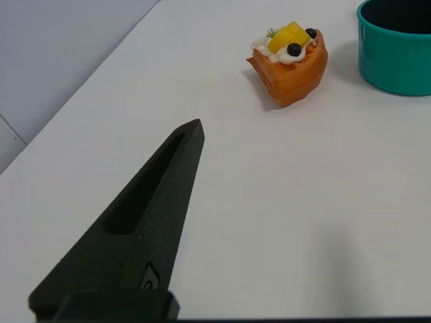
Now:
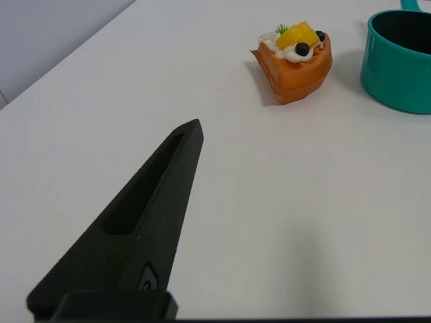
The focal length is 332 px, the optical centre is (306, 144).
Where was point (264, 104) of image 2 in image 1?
[264, 109]
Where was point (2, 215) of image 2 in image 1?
[31, 251]
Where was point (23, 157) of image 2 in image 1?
[44, 194]
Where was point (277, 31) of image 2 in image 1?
[268, 35]
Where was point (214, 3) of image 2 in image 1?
[208, 17]
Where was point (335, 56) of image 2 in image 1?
[331, 50]
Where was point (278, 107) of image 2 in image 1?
[278, 110]
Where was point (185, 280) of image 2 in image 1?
[203, 293]
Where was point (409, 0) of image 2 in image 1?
out of view
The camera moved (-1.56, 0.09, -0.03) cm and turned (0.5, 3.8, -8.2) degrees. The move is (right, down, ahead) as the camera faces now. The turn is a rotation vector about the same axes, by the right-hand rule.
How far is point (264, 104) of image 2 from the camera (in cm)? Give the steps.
Same point in image 1: (264, 109)
Lens distortion: small
With the camera's turn undone = (264, 109) rotated by (-0.5, -3.8, 8.2) degrees = (247, 104)
Shift in x = 247 - 264 = -17 px
Pixels from centre = 247 - 306 = -59 px
Depth = (focal length * move right - pixels from centre * move ahead) / shift = (332 * (-1.56) - (-59) * (-0.03)) / (-17) = (-517.92 - 1.77) / (-17) = -519.69 / (-17) = 30.6 cm
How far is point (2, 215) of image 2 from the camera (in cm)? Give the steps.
Same point in image 1: (31, 251)
Lens distortion: too large to triangulate
Depth by eye ~ 20.3 cm
